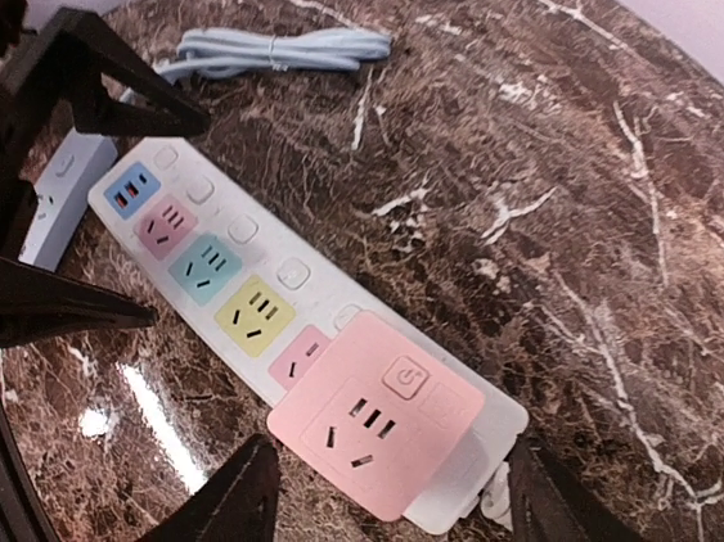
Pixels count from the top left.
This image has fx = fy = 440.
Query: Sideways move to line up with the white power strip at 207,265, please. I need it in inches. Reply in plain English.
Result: The lateral move that lines the hand up with the white power strip at 207,265 is 4.1in to the left.
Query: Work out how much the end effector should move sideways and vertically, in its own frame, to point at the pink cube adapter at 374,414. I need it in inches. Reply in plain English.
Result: The alignment correction needed for the pink cube adapter at 374,414 in gripper coordinates is 0.3in to the left and 1.2in down.
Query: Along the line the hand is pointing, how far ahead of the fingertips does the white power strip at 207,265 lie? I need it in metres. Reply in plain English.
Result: For the fingertips to be even with the white power strip at 207,265, the arm must advance 0.138m.
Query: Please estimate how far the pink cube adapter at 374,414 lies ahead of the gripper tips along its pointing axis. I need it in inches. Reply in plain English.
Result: Ignoring sideways offset, the pink cube adapter at 374,414 is ahead of the fingertips along the gripper's axis by 1.7in.
